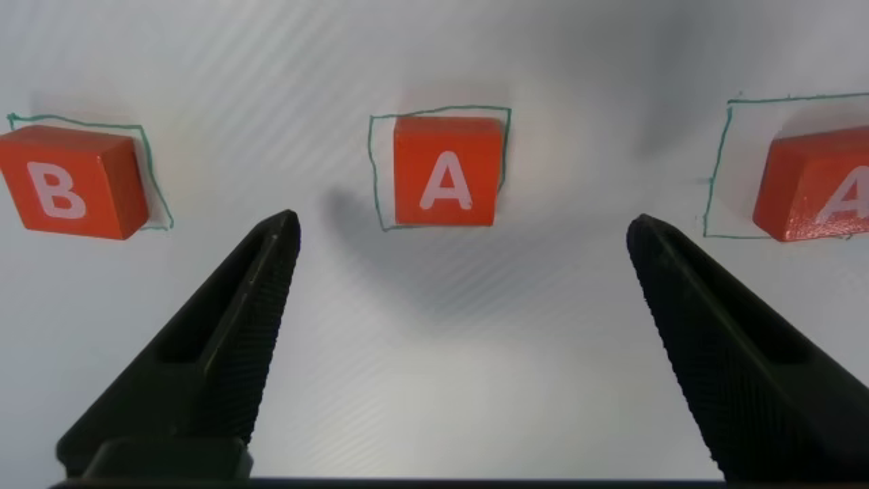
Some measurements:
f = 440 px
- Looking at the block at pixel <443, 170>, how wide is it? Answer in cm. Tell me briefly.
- Edge to edge, the block at pixel <443, 170> spans 3.0 cm.
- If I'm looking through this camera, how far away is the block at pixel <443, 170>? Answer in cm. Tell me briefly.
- Looking through the camera, the block at pixel <443, 170> is about 12.4 cm away.
